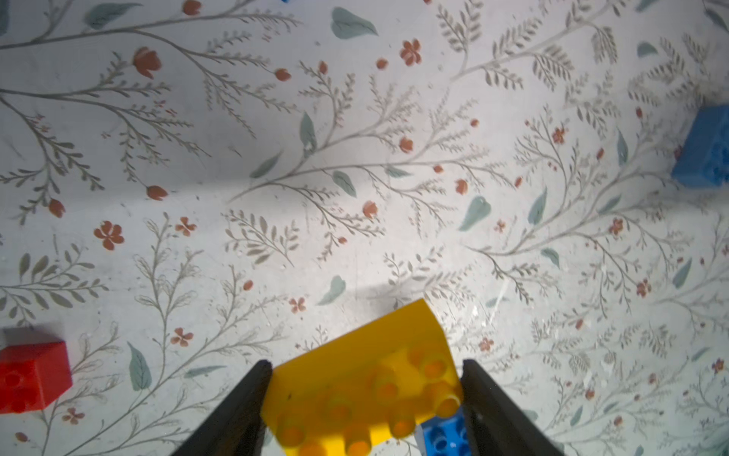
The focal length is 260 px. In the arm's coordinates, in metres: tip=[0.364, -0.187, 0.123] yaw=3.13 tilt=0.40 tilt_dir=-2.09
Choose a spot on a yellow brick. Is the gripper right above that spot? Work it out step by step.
Yellow brick: at (355, 367)
Where the gripper would land: (363, 372)
Error right in the picture ~ -0.005 m
Error up in the picture ~ 0.010 m
Picture right, in the arm's axes = (cos(yaw), sin(yaw)) = (cos(3.13), sin(3.13)) = (-1.000, 0.012)
Picture up, in the arm's axes = (-sin(yaw), cos(yaw)) = (-0.012, -1.000)
Move = error right * picture right + error up * picture up = -0.005 * (-1.000, 0.012) + 0.010 * (-0.012, -1.000) = (0.005, -0.010) m
Target = tip + move = (0.364, -0.187) + (0.005, -0.010) = (0.369, -0.197) m
Length of the move = sqrt(0.005**2 + (-0.010)**2) = 0.011 m
Lined up (within 0.02 m)? 0.011 < 0.02, so yes
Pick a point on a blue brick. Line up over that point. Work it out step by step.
Blue brick: at (443, 436)
Where the gripper would land: (363, 372)
Error right in the picture ~ 0.050 m
Error up in the picture ~ -0.061 m
Picture right, in the arm's axes = (cos(yaw), sin(yaw)) = (cos(3.13), sin(3.13)) = (-1.000, 0.012)
Picture up, in the arm's axes = (-sin(yaw), cos(yaw)) = (-0.012, -1.000)
Move = error right * picture right + error up * picture up = 0.050 * (-1.000, 0.012) + (-0.061) * (-0.012, -1.000) = (-0.049, 0.062) m
Target = tip + move = (0.364, -0.187) + (-0.049, 0.062) = (0.315, -0.125) m
Length of the move = sqrt((-0.049)**2 + 0.062**2) = 0.079 m
Lined up before the move (within 0.02 m)? 0.079 >= 0.02, so no
